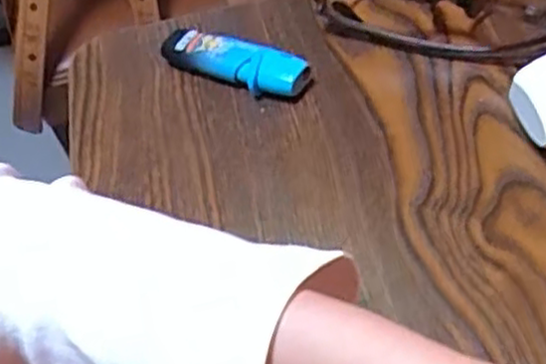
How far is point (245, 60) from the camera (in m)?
0.381
